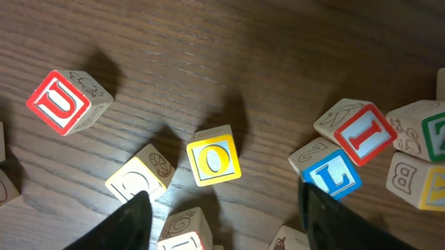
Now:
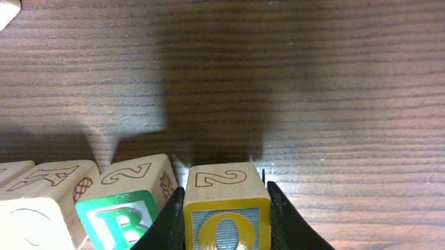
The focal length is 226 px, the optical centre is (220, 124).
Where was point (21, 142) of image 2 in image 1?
out of view
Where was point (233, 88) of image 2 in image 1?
out of view
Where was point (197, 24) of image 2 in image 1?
out of view
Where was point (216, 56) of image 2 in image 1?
out of view
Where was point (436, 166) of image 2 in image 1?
out of view
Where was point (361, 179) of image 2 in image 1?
out of view
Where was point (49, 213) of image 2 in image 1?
out of view
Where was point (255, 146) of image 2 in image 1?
out of view
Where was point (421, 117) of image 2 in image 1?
out of view
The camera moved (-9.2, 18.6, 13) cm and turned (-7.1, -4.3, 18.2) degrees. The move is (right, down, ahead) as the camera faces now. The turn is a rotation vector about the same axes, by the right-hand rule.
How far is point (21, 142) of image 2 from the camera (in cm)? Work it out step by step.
In image 1: out of view, so can't triangulate
Estimated depth ≈ 10.8 cm
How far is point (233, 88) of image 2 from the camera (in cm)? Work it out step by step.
In image 1: out of view, so can't triangulate
Estimated depth ≈ 10.1 cm
